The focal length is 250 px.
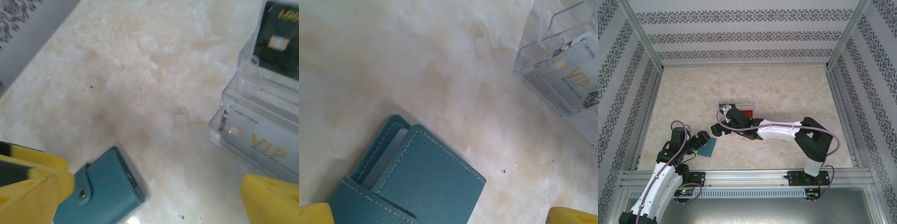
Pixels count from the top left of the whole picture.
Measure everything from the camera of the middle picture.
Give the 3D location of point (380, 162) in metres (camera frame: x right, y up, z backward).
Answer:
(-0.034, -0.026, -0.121)

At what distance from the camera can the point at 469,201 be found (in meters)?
0.145

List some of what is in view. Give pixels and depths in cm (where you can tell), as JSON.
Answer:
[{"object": "marbled beige table", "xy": [355, 52], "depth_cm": 12.3}, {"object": "clear plastic tray", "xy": [554, 52]}, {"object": "card holder", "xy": [423, 195], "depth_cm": 12.5}]

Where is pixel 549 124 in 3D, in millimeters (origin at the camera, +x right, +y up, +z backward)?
(98, -13, -241)

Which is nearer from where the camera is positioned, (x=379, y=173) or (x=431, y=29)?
(x=379, y=173)

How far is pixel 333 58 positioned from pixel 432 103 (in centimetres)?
6.2

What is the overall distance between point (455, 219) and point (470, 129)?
0.063m

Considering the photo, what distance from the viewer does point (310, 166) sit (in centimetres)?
10.9

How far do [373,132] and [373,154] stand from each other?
13 mm

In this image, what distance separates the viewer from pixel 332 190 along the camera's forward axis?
0.115 m

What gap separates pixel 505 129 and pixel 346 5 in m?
0.141

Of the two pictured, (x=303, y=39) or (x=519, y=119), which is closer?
(x=303, y=39)

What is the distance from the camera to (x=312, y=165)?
0.110 m

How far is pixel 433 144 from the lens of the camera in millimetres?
130

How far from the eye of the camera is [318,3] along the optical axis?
0.113 metres

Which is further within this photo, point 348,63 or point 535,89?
point 535,89

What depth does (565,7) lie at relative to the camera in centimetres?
25.6

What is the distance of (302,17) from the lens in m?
0.109
